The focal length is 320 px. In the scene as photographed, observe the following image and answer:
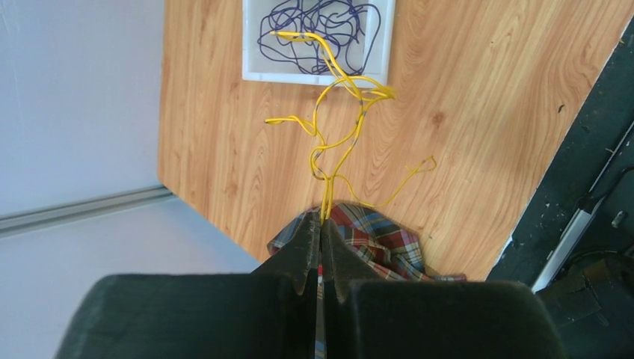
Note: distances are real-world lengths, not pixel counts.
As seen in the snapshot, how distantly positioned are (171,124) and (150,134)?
7.0 cm

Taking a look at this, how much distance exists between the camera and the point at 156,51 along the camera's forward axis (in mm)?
657

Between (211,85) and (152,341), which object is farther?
(211,85)

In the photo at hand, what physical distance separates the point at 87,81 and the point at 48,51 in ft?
0.232

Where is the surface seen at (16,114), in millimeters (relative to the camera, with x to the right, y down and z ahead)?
(-508, -114, 528)

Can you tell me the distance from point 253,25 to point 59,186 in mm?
523

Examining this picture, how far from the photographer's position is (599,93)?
0.899 feet

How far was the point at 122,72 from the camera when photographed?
2.043 feet

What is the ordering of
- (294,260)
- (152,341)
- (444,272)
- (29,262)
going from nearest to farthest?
1. (152,341)
2. (294,260)
3. (444,272)
4. (29,262)

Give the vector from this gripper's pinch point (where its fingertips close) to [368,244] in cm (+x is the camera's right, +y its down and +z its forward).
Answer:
(5.6, 5.6, 23.8)

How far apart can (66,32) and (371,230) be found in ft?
1.950

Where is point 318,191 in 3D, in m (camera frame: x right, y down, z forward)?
(-0.007, 0.012, 0.478)

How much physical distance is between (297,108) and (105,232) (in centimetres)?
46.9

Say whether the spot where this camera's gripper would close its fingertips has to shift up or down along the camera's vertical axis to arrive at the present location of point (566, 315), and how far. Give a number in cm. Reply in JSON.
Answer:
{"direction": "down", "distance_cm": 6.5}

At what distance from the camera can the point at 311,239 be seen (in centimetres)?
11.0

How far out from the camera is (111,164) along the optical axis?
0.679 m

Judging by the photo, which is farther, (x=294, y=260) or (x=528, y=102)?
(x=528, y=102)

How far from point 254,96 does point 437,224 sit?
1.123ft

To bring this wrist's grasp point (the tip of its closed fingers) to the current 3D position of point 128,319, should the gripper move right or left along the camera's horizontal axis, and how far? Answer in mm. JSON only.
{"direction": "left", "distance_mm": 18}

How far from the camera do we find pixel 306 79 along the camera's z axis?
356mm

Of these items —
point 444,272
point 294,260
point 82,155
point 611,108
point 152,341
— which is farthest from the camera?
point 82,155

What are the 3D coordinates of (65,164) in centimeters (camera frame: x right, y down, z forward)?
(-49.5, -3.6, 61.3)

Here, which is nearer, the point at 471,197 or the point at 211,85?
the point at 471,197

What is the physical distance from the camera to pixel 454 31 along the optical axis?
32.9cm

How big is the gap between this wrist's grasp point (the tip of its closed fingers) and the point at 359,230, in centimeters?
26.2

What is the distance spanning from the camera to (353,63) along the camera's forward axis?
397mm

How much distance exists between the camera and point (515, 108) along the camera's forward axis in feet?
1.016
